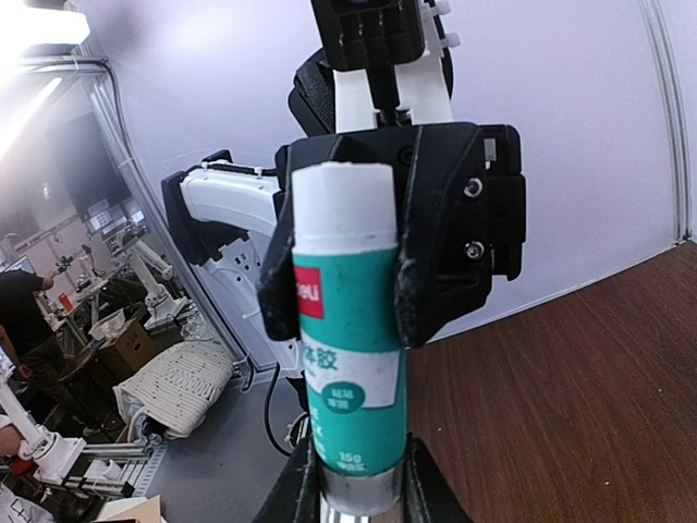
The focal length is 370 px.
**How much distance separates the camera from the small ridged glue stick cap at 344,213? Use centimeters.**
6.6 cm

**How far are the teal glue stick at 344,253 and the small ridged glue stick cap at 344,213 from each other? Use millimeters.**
7 mm

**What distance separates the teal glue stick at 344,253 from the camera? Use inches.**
2.6 in

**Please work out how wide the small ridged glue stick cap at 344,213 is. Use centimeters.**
1.9 cm

